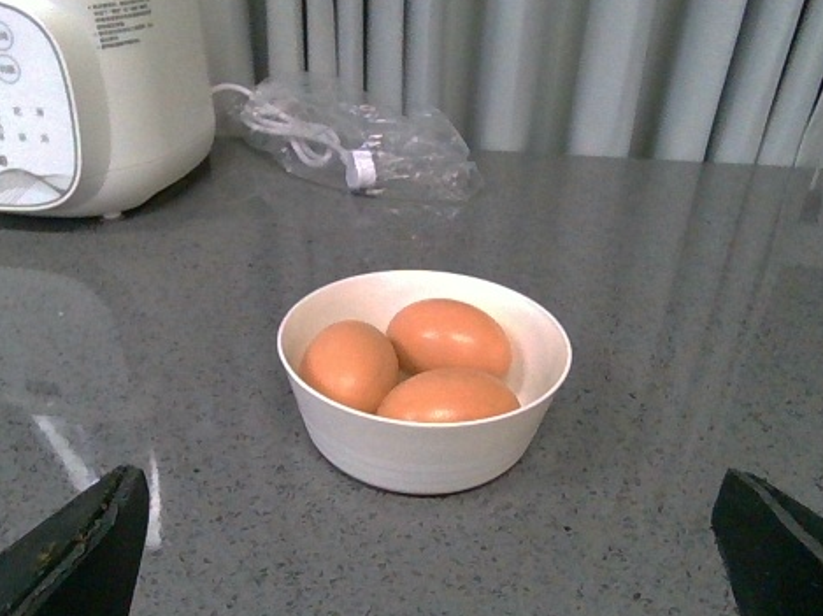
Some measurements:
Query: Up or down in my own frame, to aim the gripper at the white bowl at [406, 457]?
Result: down
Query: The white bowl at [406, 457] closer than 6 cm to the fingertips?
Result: no
